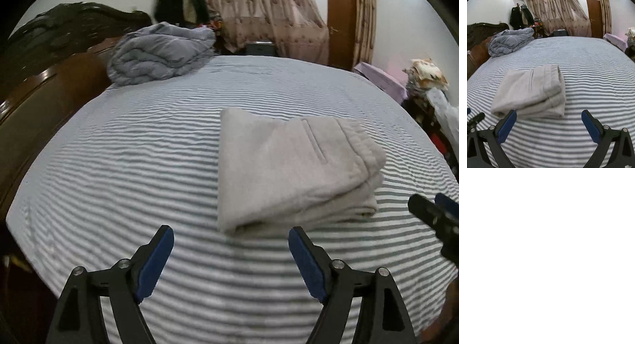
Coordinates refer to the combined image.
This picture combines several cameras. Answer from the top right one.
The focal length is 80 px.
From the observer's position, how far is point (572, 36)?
277.4 centimetres

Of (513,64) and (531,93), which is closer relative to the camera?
(531,93)

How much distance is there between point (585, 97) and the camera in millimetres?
275

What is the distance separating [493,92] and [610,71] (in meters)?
0.68

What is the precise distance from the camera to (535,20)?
2279 millimetres

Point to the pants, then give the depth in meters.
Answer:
[530,90], 0.244 meters

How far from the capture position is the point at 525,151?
15.7 centimetres

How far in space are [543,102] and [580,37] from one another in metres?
1.30

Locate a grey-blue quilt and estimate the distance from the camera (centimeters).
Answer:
(511,41), 77.8 centimeters

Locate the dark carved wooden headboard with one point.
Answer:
(472,33)

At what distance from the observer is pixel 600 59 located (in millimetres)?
491

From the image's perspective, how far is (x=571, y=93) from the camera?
0.983 feet

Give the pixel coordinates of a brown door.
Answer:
(594,19)

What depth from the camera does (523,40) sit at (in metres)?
0.99

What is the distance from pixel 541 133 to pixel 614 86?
37.0 centimetres

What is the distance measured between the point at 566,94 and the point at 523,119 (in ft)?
0.58

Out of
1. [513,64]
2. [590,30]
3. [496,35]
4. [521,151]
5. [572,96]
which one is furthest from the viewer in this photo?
[590,30]

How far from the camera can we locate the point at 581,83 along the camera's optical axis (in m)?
0.33

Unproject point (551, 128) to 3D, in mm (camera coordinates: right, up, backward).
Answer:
(2, -128, -206)

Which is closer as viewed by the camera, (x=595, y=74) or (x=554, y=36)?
(x=595, y=74)

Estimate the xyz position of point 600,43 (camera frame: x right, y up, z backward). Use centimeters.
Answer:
(69.8, 57.5, -84.3)
